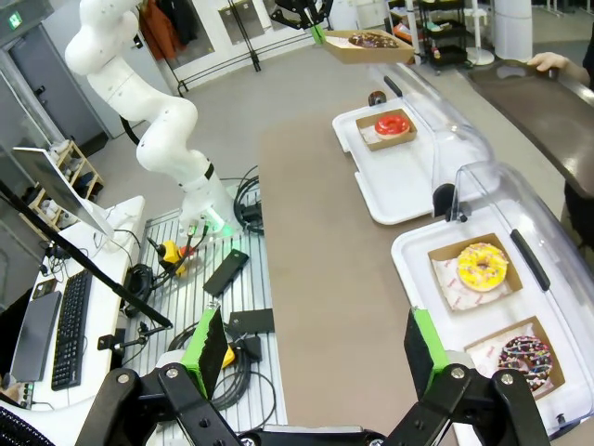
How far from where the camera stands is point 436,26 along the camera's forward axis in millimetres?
2401

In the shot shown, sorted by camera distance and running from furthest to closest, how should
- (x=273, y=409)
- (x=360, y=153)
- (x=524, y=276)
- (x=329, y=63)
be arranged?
(x=329, y=63) → (x=360, y=153) → (x=273, y=409) → (x=524, y=276)

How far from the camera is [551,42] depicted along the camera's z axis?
8.696ft

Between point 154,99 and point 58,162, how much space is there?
272.5 cm

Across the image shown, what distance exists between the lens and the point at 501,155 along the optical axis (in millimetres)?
1841

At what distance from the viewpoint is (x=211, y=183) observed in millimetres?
969

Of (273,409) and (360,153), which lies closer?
(273,409)

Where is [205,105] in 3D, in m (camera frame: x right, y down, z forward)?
(-1.032, -1.408, 3.521)

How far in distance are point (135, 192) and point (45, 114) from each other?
2.33 metres

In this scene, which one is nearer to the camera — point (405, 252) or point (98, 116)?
point (405, 252)

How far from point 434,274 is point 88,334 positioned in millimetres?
955

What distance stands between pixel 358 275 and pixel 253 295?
1.096 feet

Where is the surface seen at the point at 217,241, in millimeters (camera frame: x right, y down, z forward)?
(-245, 33, 1018)

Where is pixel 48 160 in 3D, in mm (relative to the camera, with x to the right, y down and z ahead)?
(-678, -191, 726)

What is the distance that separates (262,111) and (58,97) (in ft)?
10.27

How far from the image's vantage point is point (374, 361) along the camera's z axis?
0.52 m

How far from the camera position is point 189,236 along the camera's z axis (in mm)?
978

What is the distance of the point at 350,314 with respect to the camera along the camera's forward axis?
1.947 ft

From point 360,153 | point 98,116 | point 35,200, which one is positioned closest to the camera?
point 360,153

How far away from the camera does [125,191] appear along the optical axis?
2.98 meters

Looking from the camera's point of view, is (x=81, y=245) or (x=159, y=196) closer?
(x=81, y=245)

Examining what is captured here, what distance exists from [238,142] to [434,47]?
1969 mm

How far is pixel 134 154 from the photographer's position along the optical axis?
11.442 ft
